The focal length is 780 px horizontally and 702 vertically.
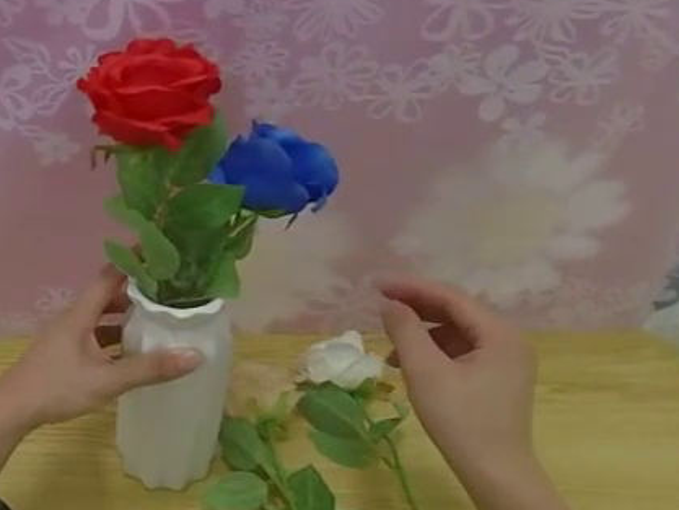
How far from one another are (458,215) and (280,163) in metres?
0.30

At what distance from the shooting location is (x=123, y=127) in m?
0.42

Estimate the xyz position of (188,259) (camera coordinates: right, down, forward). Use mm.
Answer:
(-97, 3, 518)

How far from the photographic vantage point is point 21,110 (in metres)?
0.54

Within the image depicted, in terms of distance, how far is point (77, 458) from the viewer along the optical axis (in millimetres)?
593

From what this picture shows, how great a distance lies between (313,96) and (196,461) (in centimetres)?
31.9

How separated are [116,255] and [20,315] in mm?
271

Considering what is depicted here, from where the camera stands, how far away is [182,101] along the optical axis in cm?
42.3

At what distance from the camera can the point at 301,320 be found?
2.541 ft

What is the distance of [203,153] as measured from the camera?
0.48 metres

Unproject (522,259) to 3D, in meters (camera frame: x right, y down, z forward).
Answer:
(0.156, 0.004, 0.799)

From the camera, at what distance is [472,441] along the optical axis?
469 millimetres

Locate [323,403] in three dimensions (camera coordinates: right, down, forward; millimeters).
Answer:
(-14, 141, 701)

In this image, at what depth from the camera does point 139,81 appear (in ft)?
1.38

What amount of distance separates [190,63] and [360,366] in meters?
0.35

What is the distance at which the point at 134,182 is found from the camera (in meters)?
0.47
